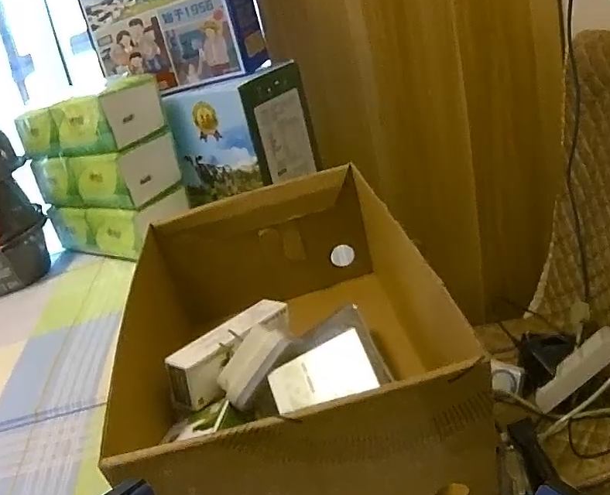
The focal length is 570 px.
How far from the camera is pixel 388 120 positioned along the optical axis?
0.94m

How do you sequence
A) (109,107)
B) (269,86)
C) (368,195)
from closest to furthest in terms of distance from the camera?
(368,195) < (109,107) < (269,86)

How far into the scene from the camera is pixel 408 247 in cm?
41.5

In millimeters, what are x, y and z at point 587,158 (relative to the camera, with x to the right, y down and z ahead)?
(429, -150, 819)

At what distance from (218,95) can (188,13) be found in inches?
5.07

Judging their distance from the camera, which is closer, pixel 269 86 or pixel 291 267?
pixel 291 267

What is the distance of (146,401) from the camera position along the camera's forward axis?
0.39m

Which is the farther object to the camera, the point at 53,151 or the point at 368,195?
the point at 53,151

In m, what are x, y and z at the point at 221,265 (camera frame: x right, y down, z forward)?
(-0.086, 0.018, 0.598)

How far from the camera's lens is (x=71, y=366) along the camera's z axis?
0.62 metres

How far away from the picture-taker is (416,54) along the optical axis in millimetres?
898

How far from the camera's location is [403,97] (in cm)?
92.5

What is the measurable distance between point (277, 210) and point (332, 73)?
40.0cm

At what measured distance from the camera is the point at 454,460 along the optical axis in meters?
0.31

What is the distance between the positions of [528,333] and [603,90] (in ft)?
1.39

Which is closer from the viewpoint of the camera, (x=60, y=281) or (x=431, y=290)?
(x=431, y=290)

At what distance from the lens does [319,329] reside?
482mm

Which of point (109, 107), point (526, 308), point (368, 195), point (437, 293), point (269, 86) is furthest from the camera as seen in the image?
point (526, 308)

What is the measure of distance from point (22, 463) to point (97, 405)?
0.10 meters

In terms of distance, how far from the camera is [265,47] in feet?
2.68

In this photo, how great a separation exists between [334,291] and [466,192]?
0.49 metres

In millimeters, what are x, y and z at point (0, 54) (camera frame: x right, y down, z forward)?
(-1094, -738, 1827)

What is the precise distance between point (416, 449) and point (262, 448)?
0.276 ft
